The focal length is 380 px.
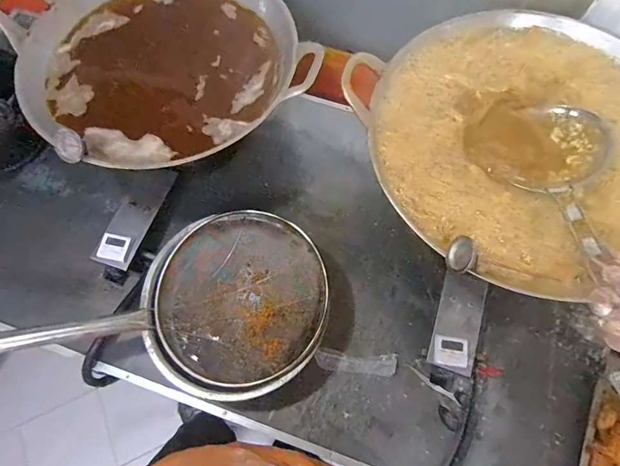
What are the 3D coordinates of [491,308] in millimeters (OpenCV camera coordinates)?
(388, 162, 826)

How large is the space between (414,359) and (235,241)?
44.0 centimetres

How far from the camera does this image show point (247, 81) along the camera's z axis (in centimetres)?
74.0

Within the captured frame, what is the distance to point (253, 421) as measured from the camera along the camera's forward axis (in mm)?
727

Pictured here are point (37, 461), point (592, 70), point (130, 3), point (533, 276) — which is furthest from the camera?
point (37, 461)

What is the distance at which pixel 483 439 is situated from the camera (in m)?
0.750

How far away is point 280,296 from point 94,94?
1.703 ft

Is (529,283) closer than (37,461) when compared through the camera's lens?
Yes

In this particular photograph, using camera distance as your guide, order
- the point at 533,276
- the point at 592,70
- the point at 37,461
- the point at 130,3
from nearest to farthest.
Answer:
the point at 533,276
the point at 592,70
the point at 130,3
the point at 37,461

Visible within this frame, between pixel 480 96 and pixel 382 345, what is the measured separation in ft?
1.664

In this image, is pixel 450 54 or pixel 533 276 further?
pixel 450 54

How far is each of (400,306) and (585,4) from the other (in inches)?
27.28

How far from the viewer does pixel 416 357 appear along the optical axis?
2.606 feet

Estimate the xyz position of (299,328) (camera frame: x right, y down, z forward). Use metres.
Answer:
(-0.019, 0.175, 0.700)

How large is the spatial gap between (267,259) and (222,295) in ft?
0.371

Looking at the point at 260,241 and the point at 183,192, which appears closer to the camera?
the point at 260,241

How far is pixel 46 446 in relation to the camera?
4.580 ft

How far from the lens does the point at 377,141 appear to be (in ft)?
2.134

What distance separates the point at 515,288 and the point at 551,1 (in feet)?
2.053

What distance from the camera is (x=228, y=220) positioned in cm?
74.0

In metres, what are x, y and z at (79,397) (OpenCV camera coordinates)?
(-0.885, 0.629, 1.441)

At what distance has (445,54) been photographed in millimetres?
717

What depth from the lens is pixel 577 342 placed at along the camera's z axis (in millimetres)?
798
